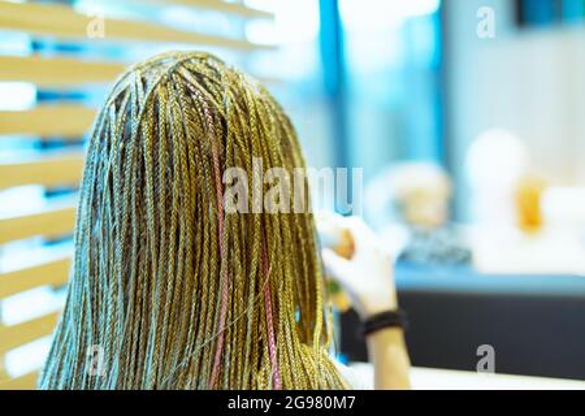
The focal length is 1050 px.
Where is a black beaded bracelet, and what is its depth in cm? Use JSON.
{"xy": [384, 321], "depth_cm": 149.8}
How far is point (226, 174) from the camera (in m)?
1.308
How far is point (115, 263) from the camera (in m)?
1.329
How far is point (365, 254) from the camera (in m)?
1.524
